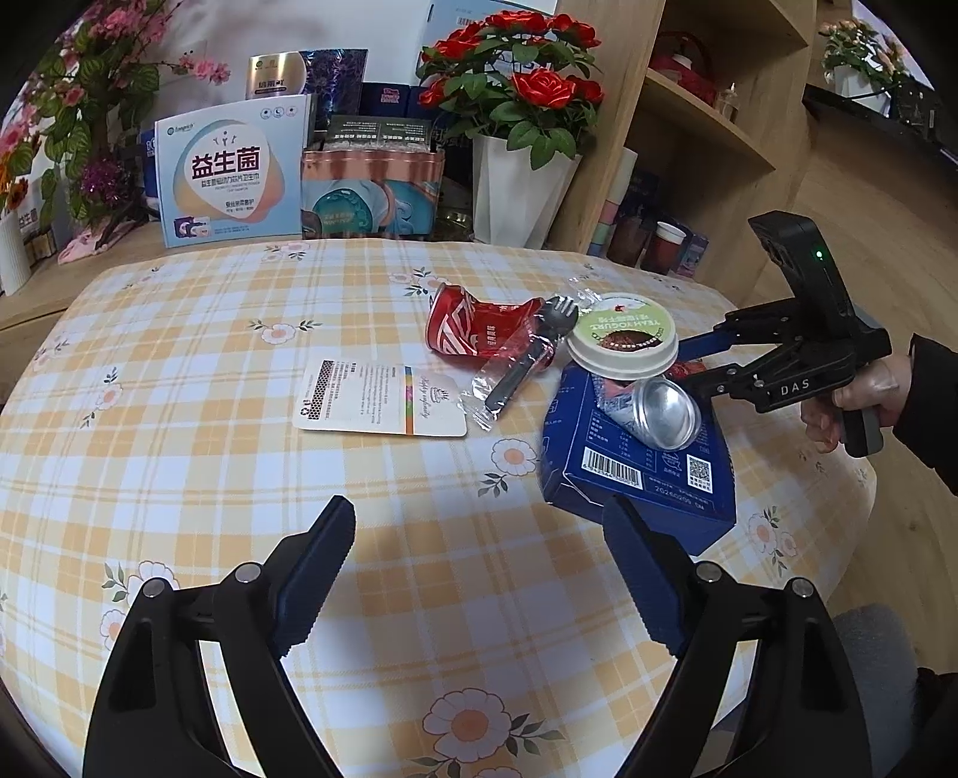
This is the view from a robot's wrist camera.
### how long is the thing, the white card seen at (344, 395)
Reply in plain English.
At full length, the white card seen at (344, 395) measures close to 10.7 centimeters.

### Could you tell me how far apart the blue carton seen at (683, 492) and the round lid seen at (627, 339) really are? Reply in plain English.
The distance of the blue carton seen at (683, 492) from the round lid seen at (627, 339) is about 11.4 centimeters.

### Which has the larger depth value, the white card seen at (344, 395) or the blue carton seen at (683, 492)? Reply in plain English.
Out of the white card seen at (344, 395) and the blue carton seen at (683, 492), the one further from the camera is the white card.

